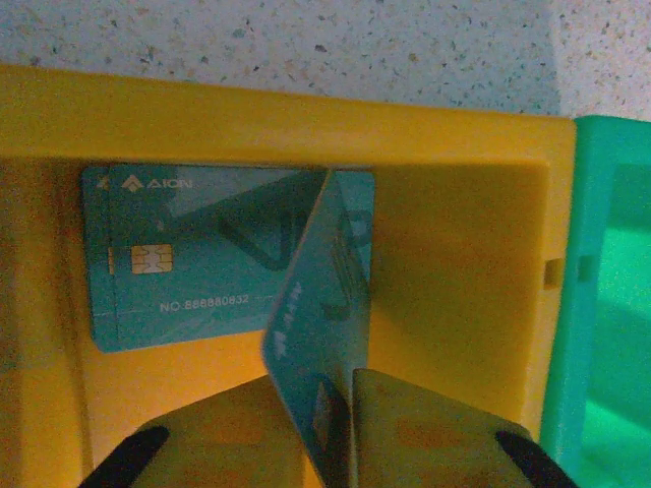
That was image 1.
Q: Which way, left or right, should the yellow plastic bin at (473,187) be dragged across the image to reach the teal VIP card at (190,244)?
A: left
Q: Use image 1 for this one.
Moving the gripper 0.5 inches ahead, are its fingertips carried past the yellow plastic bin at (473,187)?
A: no
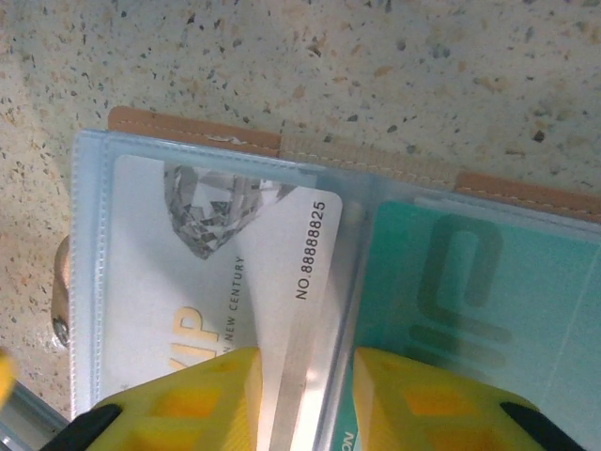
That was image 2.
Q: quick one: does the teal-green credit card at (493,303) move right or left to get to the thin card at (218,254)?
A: left
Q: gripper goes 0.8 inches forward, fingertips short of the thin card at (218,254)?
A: no
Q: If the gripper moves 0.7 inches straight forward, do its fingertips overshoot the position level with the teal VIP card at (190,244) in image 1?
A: no
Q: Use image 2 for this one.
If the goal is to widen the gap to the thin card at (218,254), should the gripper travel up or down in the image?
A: down
